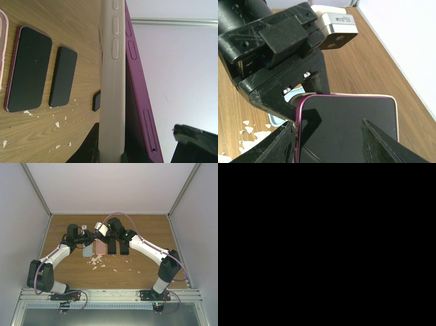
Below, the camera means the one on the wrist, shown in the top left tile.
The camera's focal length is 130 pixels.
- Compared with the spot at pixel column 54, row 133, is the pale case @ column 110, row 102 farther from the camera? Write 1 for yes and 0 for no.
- 0
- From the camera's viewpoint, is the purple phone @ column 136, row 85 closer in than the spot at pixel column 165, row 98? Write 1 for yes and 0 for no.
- 1
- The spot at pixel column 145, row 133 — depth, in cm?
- Approximately 6.2 cm.
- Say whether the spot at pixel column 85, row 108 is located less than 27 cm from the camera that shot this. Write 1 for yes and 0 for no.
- 0
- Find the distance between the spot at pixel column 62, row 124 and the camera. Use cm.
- It's 37.4 cm away.
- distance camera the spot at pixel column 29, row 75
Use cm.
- Somewhere near 23.7 cm.
